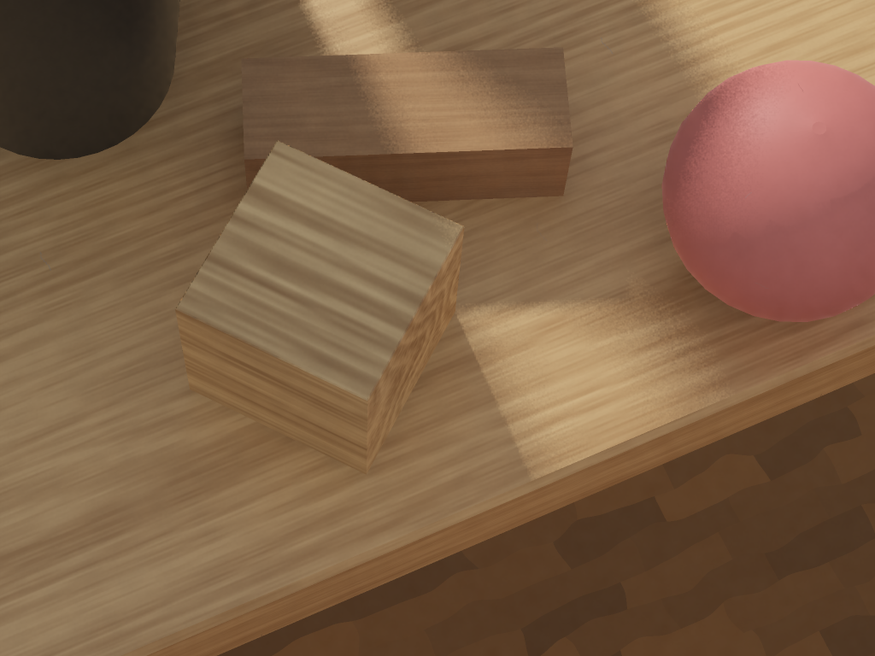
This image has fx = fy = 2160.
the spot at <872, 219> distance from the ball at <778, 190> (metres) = 0.025
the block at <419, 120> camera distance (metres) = 0.562
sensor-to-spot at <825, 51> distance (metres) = 0.607
